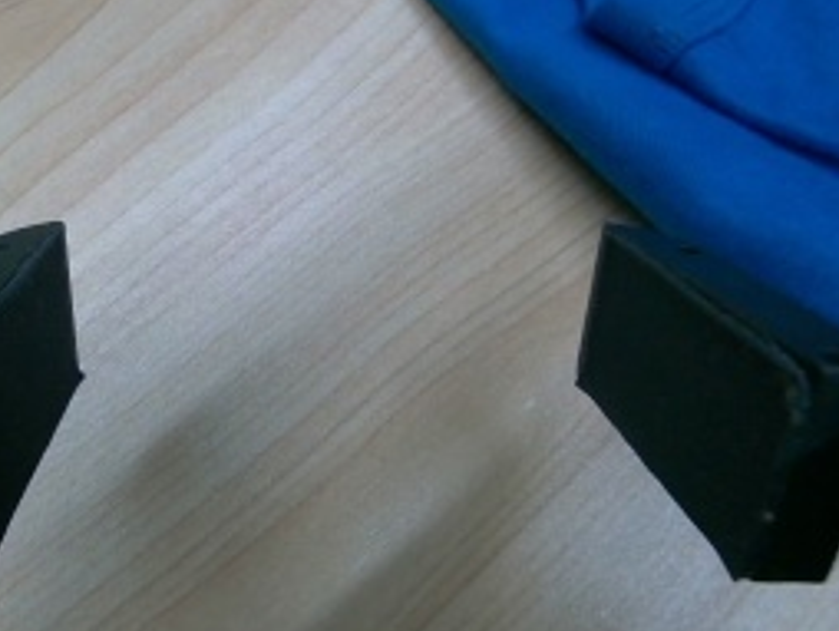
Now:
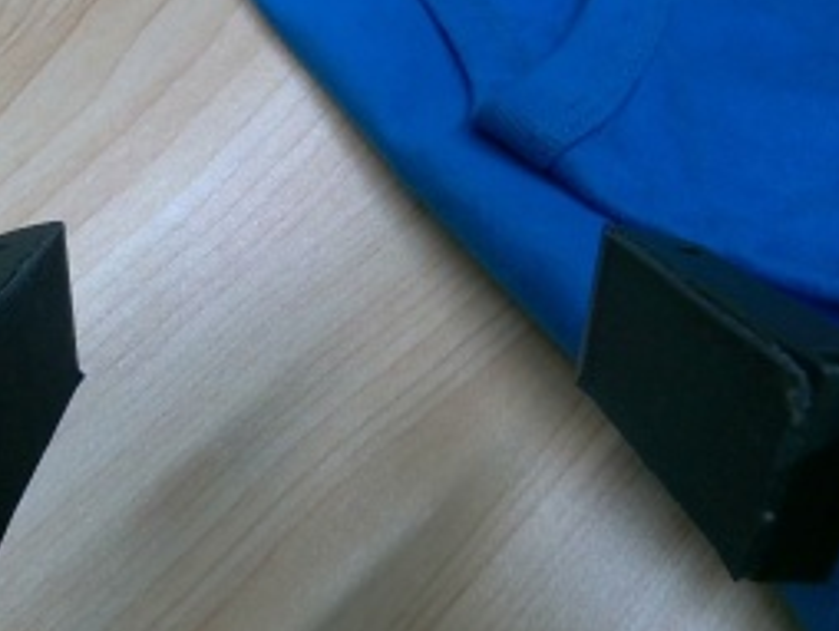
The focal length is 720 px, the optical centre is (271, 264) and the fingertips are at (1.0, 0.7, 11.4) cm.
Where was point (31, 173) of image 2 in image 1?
[128, 68]
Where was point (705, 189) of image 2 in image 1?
[833, 92]
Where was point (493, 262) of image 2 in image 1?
[608, 162]
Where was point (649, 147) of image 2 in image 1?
[772, 51]
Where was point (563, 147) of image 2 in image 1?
[682, 47]
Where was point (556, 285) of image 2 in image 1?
[676, 181]
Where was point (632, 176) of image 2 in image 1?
[758, 75]
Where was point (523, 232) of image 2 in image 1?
[641, 130]
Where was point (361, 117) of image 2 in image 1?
[466, 23]
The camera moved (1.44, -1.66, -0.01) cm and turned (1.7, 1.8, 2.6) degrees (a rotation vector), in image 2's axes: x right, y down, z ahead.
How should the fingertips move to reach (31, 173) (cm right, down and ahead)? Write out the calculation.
Same point in image 1: (128, 68)
Lens distortion: small
Without the rotation = (128, 68) rotated by (-1.7, -1.8, -2.6) degrees = (97, 97)
Disparity in y = 97 − 173 = -76 px
Pixels from centre = 97 − 264 = -167 px
Depth = (focal length × move down − pixels from centre × move ahead) / disparity = (720 × (-1.66) − (-167) × (-0.01)) / (-76) = (-1195.2 − 1.67) / (-76) = -1196.87 / (-76) = 15.7 cm
Right of the camera = (x − centre x) × depth / focal length = (31 − 271) × 15.7 / 720 = -5.2 cm
Down from the camera = (y − centre y) × depth / focal length = (173 − 264) × 15.7 / 720 = -2.0 cm
Offset = (right, down, depth) − fingertips = (-5.2, -2.0, 15.7) − (1.0, 0.7, 11.4) = (-6.2, -2.7, 4.3) cm
Would closing now pinch that exact spot? no
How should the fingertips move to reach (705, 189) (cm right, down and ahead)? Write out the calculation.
Same point in image 1: (833, 92)
Lens distortion: small
Without the rotation = (833, 92) rotated by (-1.7, -1.8, -2.6) degrees = (786, 94)
Disparity in y = 94 − 189 = -95 px
Pixels from centre = 94 − 264 = -170 px
Depth = (focal length × move down − pixels from centre × move ahead) / disparity = (720 × (-1.66) − (-170) × (-0.01)) / (-95) = (-1195.2 − 1.7) / (-95) = -1196.9 / (-95) = 12.6 cm
Right of the camera = (x − centre x) × depth / focal length = (705 − 271) × 12.6 / 720 = 7.6 cm
Down from the camera = (y − centre y) × depth / focal length = (189 − 264) × 12.6 / 720 = -1.3 cm
Offset = (right, down, depth) − fingertips = (7.6, -1.3, 12.6) − (1.0, 0.7, 11.4) = (6.6, -2.0, 1.2) cm
Would closing now pinch that exact spot? no
